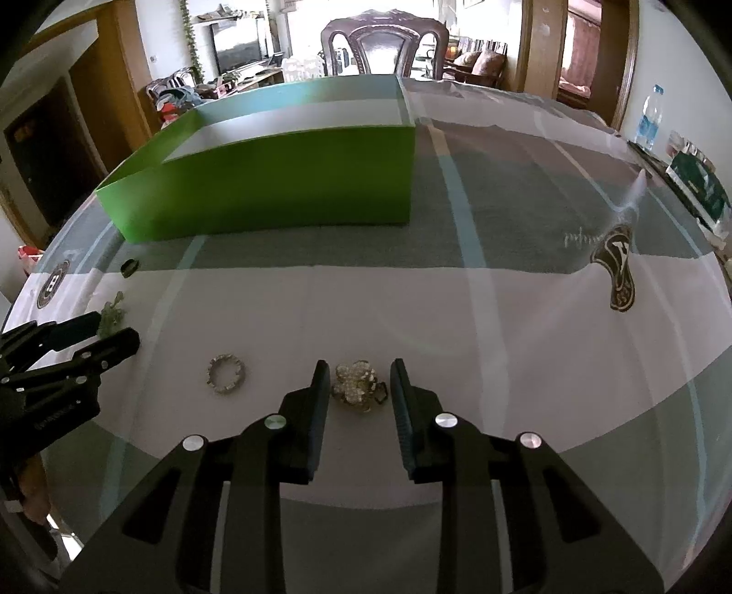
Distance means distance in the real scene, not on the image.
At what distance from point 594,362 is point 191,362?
23.6 centimetres

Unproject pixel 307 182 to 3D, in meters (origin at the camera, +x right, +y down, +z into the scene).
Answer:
(-0.034, -0.072, 0.164)

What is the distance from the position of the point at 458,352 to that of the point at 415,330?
2.6 cm

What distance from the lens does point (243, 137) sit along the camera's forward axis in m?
0.29

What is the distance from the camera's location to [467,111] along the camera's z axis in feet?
1.09

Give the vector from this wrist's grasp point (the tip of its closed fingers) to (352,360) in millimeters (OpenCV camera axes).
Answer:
(-6, -5, 7)

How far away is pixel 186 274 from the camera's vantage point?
0.593ft

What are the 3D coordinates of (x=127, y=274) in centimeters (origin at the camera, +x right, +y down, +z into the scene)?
(-20.8, -2.0, 18.5)

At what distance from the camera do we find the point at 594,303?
14.2cm

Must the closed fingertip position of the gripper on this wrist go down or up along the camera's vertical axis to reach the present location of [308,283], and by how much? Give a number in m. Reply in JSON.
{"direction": "up", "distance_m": 0.045}

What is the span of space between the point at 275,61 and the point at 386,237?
562.7 centimetres

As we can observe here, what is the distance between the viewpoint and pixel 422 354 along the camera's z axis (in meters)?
0.14

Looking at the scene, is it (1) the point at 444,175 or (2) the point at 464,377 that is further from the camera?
(1) the point at 444,175

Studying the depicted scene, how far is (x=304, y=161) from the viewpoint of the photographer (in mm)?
151

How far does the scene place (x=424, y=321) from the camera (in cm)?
14.7

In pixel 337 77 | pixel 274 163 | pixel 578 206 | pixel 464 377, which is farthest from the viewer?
pixel 337 77

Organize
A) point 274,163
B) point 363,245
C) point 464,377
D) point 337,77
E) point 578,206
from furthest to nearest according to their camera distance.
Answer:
point 337,77 > point 578,206 > point 363,245 > point 274,163 > point 464,377

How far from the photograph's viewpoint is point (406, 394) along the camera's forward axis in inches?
3.62

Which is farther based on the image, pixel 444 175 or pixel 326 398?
pixel 444 175

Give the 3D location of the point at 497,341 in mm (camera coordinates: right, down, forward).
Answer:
(72, 24, 137)

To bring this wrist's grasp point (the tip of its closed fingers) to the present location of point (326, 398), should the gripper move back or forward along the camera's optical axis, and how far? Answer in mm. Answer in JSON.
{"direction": "back", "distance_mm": 23}

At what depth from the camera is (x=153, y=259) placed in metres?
0.20

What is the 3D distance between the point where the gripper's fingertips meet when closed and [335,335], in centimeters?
2.8

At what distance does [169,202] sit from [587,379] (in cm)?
30.7

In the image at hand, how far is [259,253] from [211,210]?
2.10 inches

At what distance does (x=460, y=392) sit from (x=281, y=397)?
0.09m
